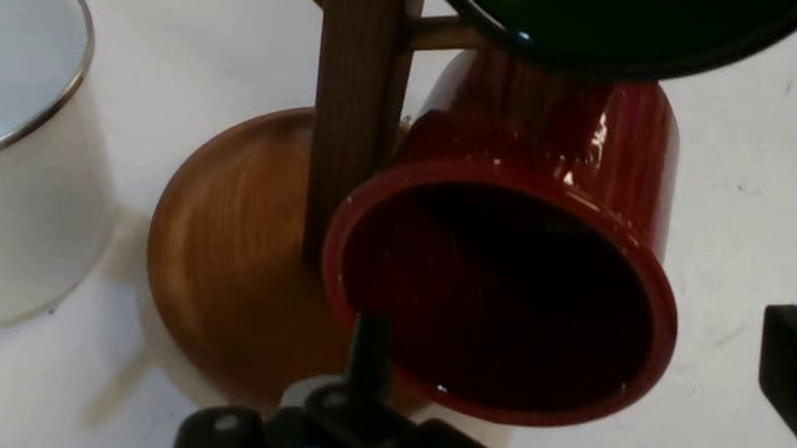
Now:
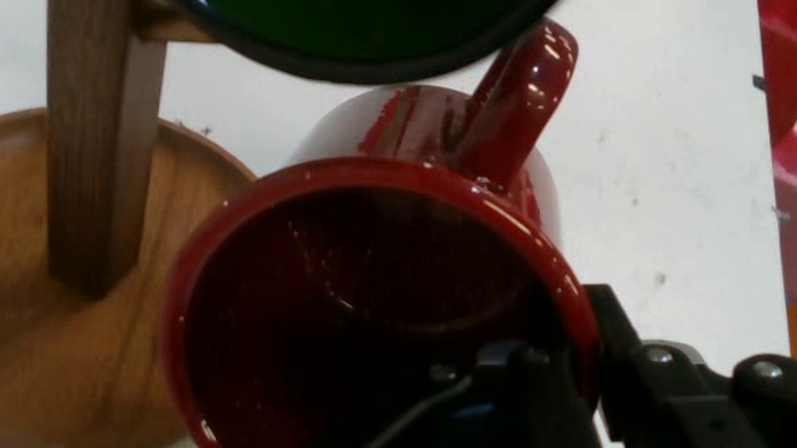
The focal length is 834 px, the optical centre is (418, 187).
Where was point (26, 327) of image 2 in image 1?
[292, 309]
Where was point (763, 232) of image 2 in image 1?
out of view
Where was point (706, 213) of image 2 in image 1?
out of view
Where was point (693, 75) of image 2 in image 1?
out of view
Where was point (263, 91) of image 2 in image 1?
hidden
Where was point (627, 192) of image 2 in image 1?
out of view
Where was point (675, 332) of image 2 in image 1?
out of view
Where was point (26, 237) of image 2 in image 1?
[279, 230]
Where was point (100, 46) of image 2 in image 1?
[368, 61]
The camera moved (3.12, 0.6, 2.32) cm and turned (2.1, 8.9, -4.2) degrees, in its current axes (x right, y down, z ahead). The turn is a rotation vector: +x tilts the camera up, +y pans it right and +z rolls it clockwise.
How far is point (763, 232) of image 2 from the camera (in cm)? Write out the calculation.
Same point in image 1: out of view, so can't triangulate
Depth by eye ~ 45.7 cm
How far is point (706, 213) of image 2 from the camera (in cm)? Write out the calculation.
Same point in image 1: out of view, so can't triangulate
Depth by eye ~ 45.4 cm
